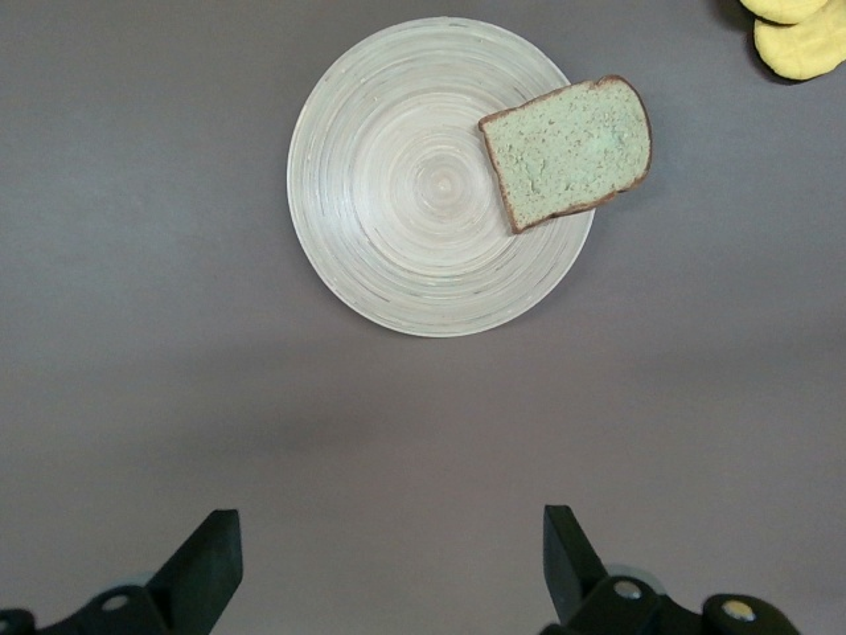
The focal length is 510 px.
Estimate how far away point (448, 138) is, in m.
0.517
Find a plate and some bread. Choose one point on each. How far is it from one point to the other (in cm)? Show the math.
Plate: at (398, 211), depth ≈ 52.9 cm
Bread: at (571, 148), depth ≈ 47.7 cm
Gap across the image ≈ 17.1 cm
Depth gap = 52.9 − 47.7 = 5.2 cm
Straight-line distance = √(gap across the image² + depth gap²) = √(17.1² + 5.2²) = 17.9 cm
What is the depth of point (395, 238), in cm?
53.1
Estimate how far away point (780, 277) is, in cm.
53.2
